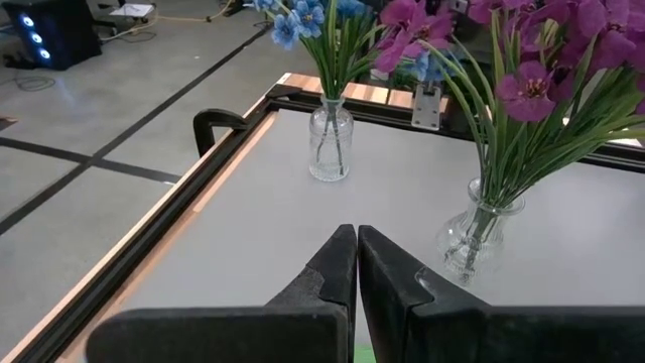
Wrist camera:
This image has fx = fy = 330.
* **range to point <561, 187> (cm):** 51.3
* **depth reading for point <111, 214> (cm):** 162.6
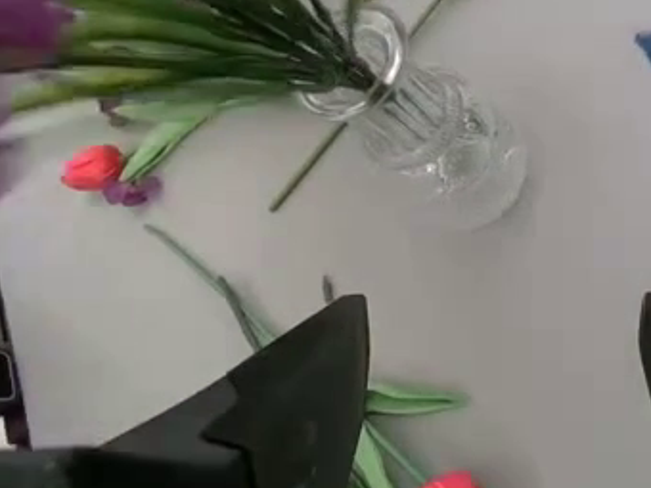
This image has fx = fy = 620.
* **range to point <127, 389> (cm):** 45.1
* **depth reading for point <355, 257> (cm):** 37.0
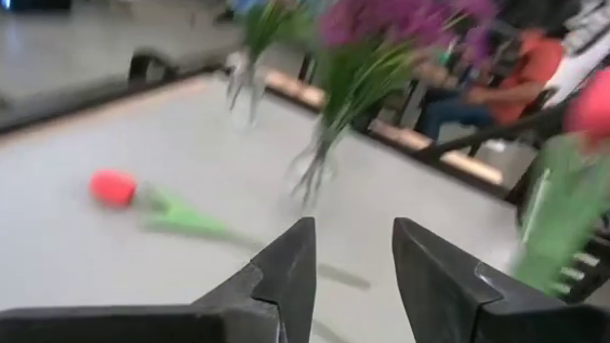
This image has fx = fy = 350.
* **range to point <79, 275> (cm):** 32.9
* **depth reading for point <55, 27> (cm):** 320.6
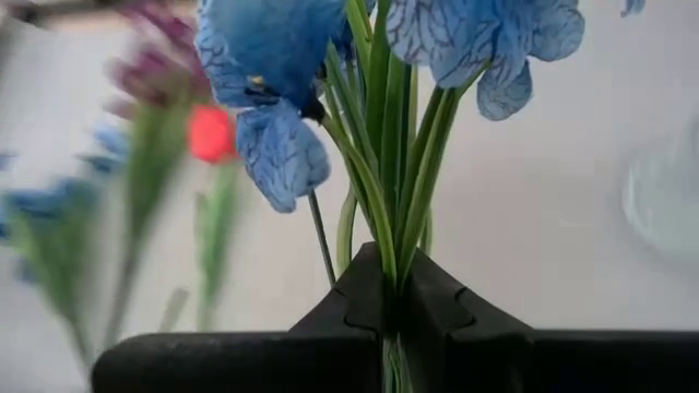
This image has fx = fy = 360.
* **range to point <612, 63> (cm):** 21.0
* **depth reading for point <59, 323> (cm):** 32.9
